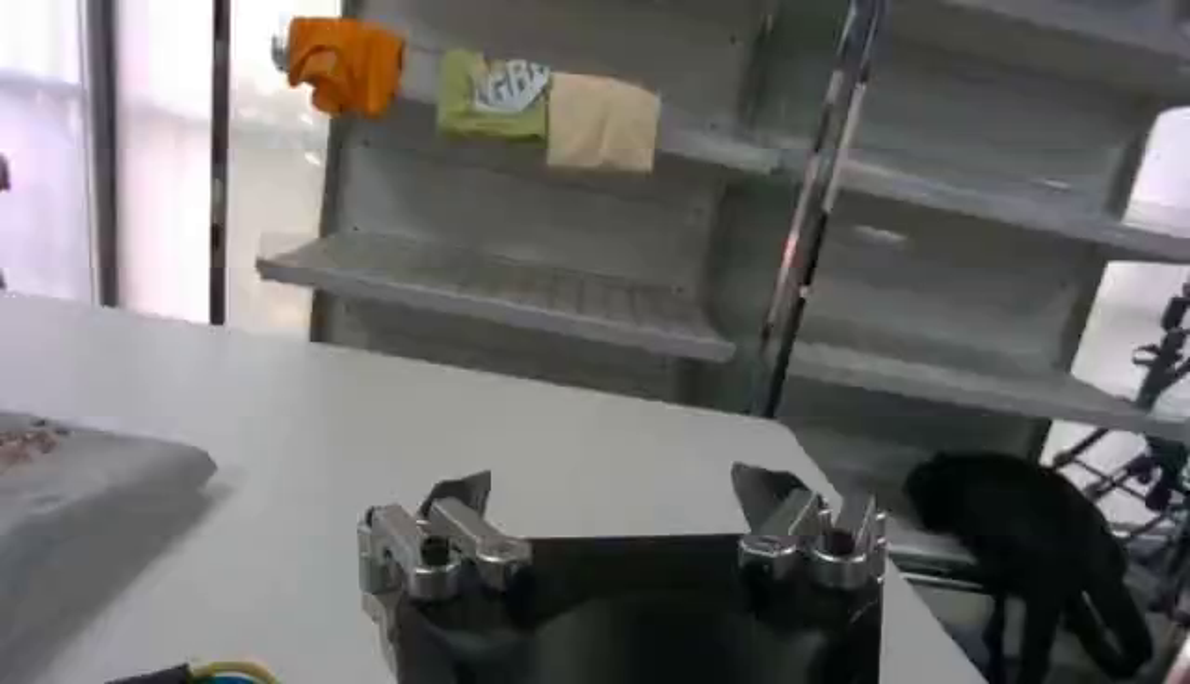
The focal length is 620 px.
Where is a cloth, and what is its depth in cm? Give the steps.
Position in the image: (344, 52)
Endpoints: (289, 64), (400, 69)
Span in pixels = sqrt((400 - 289)**2 + (69 - 64)**2) = 111 px
True span ~ 18.5 cm
Depth = focal length * true span / span in pixels = 620 * 18.5 / 111 = 103.3 cm
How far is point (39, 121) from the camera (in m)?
1.614
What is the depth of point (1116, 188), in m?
1.505
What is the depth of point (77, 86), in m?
1.590
